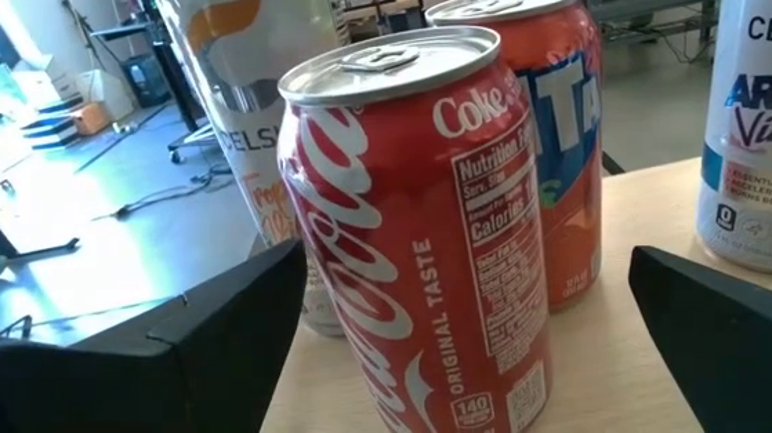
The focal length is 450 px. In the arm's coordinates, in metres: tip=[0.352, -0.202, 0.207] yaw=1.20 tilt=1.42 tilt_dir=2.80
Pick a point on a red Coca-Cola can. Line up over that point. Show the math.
Red Coca-Cola can: at (408, 131)
Where the gripper would land: (479, 262)
Gap right in the image ≈ -0.007 m
Gap up in the image ≈ -0.005 m (measured parallel to the ground, though from here the point appears above the landing spot)
Image right, in the arm's axes = (cos(yaw), sin(yaw)) = (cos(1.20), sin(1.20)) = (0.362, 0.932)
Image up, in the arm's axes = (-sin(yaw), cos(yaw)) = (-0.932, 0.362)
Move = gap right × image right + gap up × image up = -0.007 × (0.362, 0.932) + (-0.005) × (-0.932, 0.362) = (0.002, -0.008) m
Goal = tip + move = (0.352, -0.202) + (0.002, -0.008) = (0.354, -0.210) m
Distance to move = √(0.002² + (-0.008)²) = 0.008 m
Already lined up (within 0.02 m)? 0.008 < 0.02, so yes
